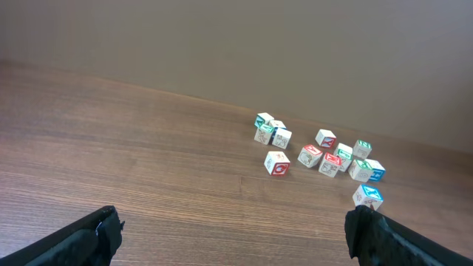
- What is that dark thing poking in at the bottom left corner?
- A black gripper finger
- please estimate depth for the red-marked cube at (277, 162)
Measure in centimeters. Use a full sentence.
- The distance between the lens and the red-marked cube at (277, 162) is 40.7 centimetres.
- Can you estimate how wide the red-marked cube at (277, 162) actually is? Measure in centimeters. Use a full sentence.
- In reality, the red-marked cube at (277, 162) is 4.5 centimetres wide.
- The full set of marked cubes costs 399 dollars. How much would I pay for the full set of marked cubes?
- The full set costs 399 dollars.
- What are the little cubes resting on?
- The little cubes are resting on a brown wood-grain surface.
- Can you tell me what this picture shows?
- Several small white cubes with red, green and blue markings are scattered on a brown wooden surface in front of a plain grayish wall, with two dark gripper fingers at the bottom corners.
